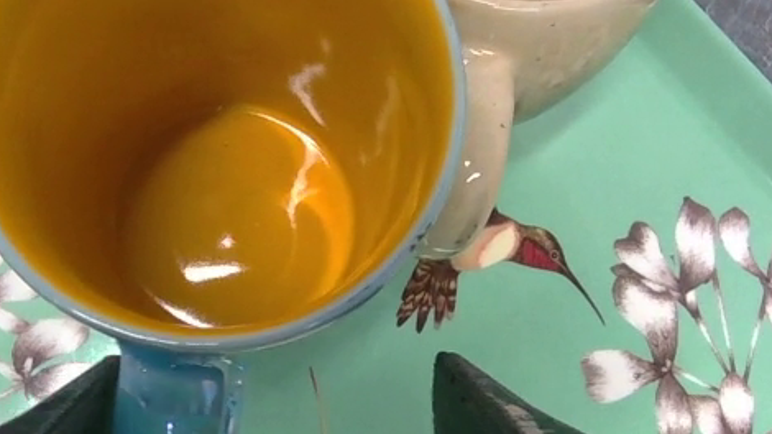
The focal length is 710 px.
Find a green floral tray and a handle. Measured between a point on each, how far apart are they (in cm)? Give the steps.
Green floral tray: pixel (767, 372), depth ≈ 23.1 cm
Handle: pixel (468, 207), depth ≈ 16.1 cm
Gap in the image plane ≈ 12.5 cm
Depth gap = 23.1 - 16.1 = 7.0 cm
Straight-line distance = √(gap in the image plane² + depth gap²) = √(12.5² + 7.0²) = 14.3 cm
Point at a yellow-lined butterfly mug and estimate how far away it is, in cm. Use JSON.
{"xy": [217, 160], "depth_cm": 15.4}
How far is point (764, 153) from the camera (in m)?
0.238
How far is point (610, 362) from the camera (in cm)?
22.9
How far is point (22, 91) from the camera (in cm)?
12.3
